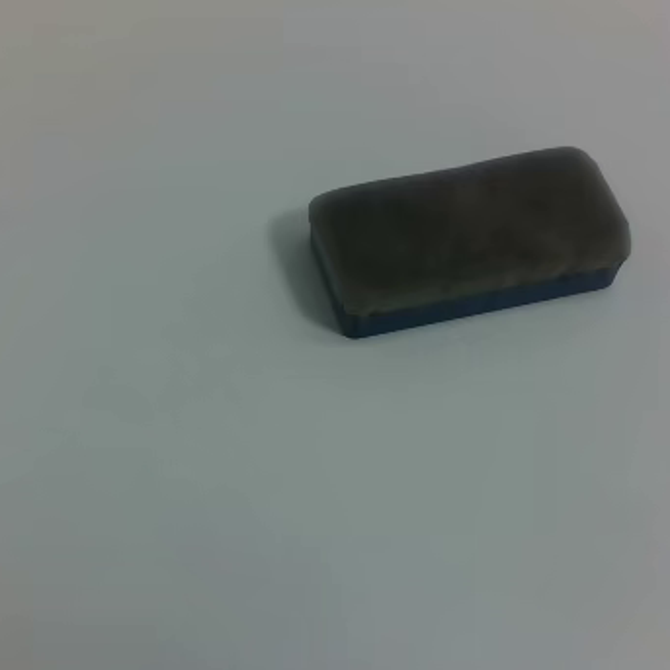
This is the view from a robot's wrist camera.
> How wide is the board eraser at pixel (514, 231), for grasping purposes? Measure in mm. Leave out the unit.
56
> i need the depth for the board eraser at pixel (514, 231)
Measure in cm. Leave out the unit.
43.4
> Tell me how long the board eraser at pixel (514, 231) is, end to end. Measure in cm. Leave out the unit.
11.5
